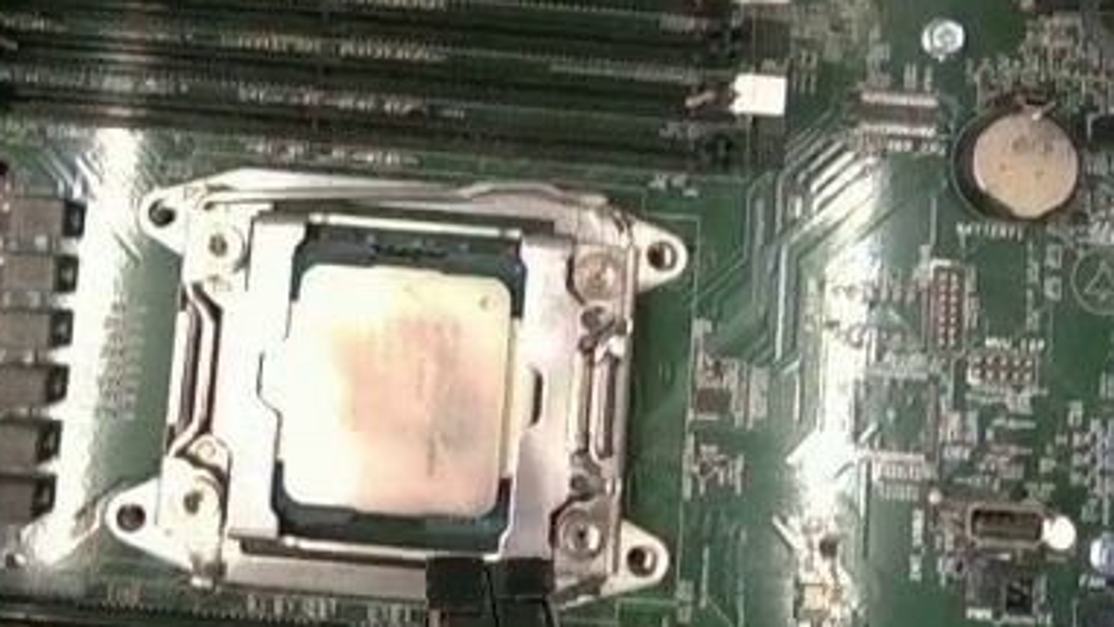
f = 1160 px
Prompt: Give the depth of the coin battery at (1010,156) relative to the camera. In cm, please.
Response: About 21.4 cm.

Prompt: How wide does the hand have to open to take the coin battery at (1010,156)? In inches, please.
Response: About 0.9 in.

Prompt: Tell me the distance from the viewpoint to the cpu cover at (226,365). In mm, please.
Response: About 210 mm.

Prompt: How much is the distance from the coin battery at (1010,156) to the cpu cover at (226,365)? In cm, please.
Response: About 15.0 cm.

